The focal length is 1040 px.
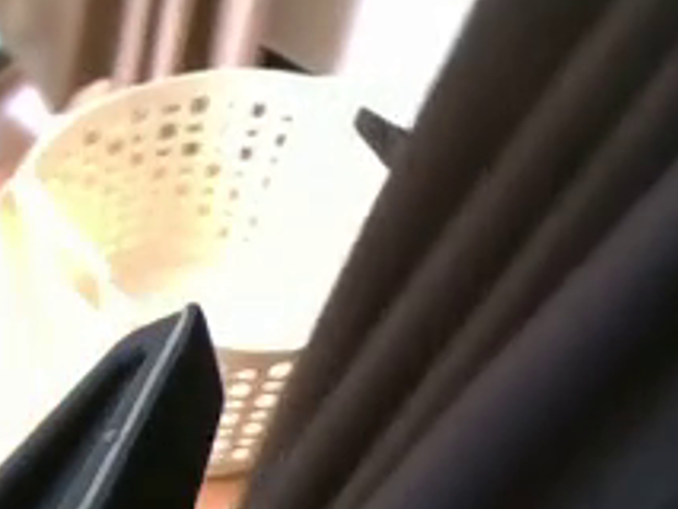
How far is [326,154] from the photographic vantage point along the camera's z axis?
1.398 meters

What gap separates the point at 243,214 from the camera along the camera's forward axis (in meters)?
1.405

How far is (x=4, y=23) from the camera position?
144.9cm

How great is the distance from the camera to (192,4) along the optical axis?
141.6 centimetres

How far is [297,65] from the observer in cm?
168.4

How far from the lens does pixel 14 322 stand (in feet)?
4.496

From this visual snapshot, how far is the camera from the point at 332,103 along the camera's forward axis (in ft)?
4.434

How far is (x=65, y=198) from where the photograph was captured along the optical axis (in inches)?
47.41

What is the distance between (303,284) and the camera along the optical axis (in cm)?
143.6
